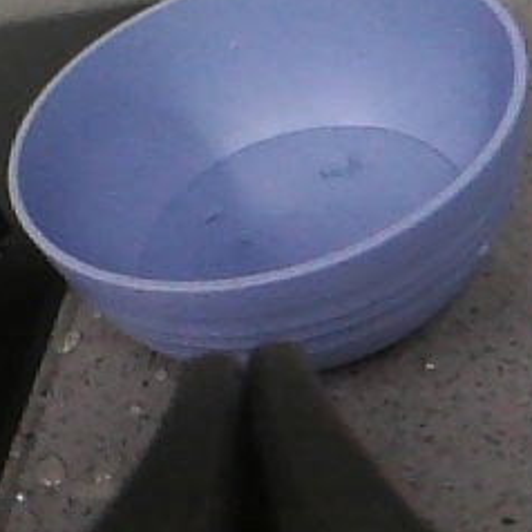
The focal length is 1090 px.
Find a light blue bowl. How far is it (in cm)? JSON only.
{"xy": [278, 157], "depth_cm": 37.4}
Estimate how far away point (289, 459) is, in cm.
8.8
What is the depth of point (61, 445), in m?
0.321
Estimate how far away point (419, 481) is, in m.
0.280
